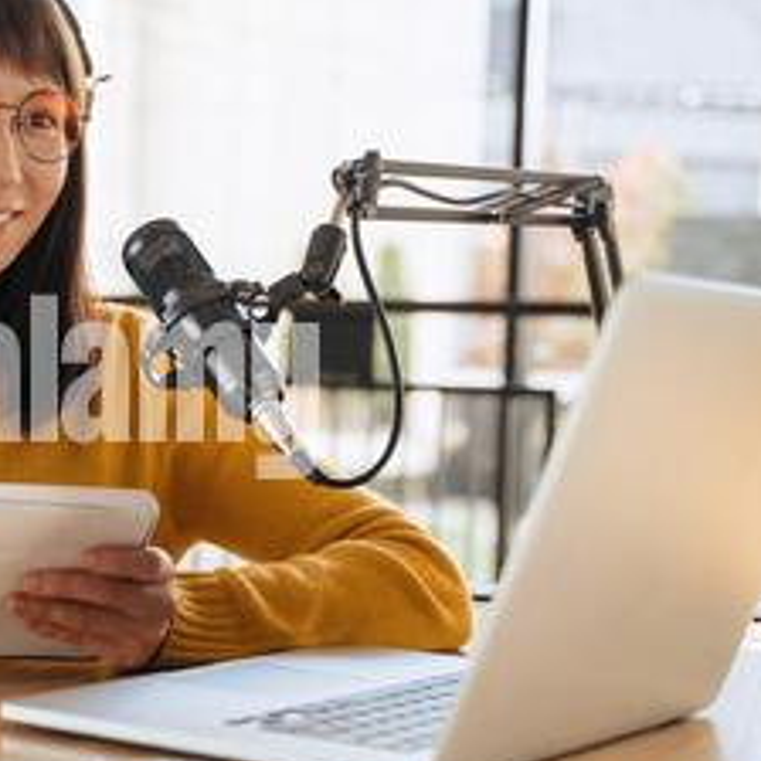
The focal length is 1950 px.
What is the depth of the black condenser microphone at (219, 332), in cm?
115.4
